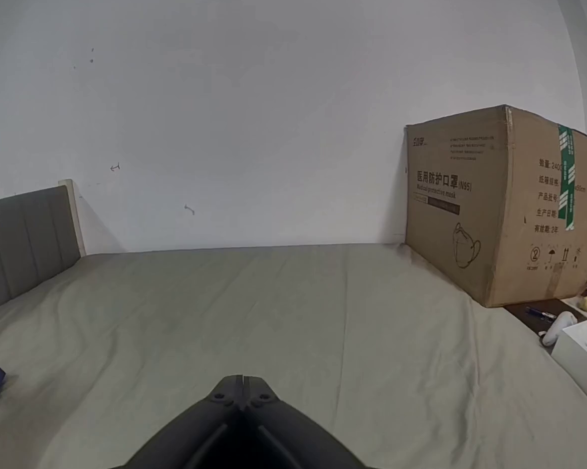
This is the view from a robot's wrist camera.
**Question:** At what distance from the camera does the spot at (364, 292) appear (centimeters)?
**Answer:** It's 73.6 cm away.

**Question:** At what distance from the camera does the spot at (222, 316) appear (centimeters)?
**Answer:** It's 60.9 cm away.

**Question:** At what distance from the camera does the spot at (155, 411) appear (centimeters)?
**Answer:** It's 32.5 cm away.

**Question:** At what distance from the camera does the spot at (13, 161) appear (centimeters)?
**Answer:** It's 99.7 cm away.

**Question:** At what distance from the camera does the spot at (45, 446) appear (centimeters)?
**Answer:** It's 20.6 cm away.

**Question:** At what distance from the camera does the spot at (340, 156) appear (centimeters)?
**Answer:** It's 113.8 cm away.

